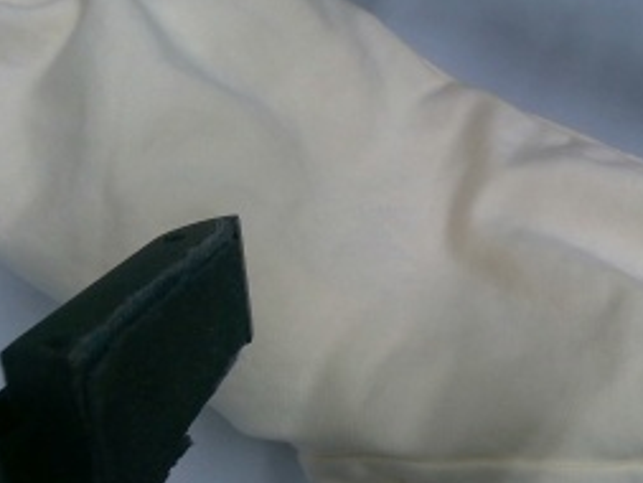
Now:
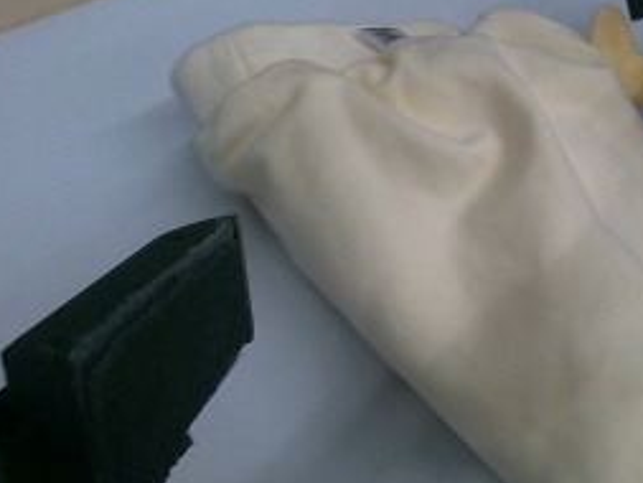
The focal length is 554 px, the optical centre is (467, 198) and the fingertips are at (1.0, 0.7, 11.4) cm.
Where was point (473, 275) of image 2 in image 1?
[44, 138]
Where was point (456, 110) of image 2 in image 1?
out of view
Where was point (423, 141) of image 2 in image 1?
out of view
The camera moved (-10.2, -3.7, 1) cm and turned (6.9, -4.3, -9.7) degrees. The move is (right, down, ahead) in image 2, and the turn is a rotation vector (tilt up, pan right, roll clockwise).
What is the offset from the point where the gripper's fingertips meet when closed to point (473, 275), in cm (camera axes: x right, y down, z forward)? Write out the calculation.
Match in image 1: (44, 138)
Lens distortion: small
With the camera's turn undone = (44, 138) rotated by (-6.9, 4.3, 9.7) degrees = (120, 143)
Disparity in x = 120 − 473 = -353 px
Pixels from centre = 120 − 467 = -347 px
Depth = (focal length × move right − pixels from centre × move ahead) / disparity = (554 × (-10.2) − (-347) × 1) / (-353) = (-5650.8 − (-347)) / (-353) = -5303.8 / (-353) = 15.0 cm
Right of the camera = (x − centre x) × depth / focal length = (473 − 467) × 15.0 / 554 = 0.2 cm
Down from the camera = (y − centre y) × depth / focal length = (275 − 198) × 15.0 / 554 = 2.1 cm
From the fingertips = (right, down, depth) − fingertips = (0.2, 2.1, 15.0) − (1.0, 0.7, 11.4) = (-0.8, 1.4, 3.6) cm
Between the fingers? no
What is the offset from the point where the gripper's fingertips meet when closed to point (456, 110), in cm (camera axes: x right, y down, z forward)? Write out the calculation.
Match in image 1: out of view, so can't triangulate
Depth ≈ 16.6 cm
Right of the camera = (x − centre x) × depth / focal length = (456 − 467) × 16.6 / 554 = -0.3 cm
Down from the camera = (y − centre y) × depth / focal length = (110 − 198) × 16.6 / 554 = -2.6 cm
From the fingertips = (right, down, depth) − fingertips = (-0.3, -2.6, 16.6) − (1.0, 0.7, 11.4) = (-1.3, -3.3, 5.2) cm
Between the fingers? no
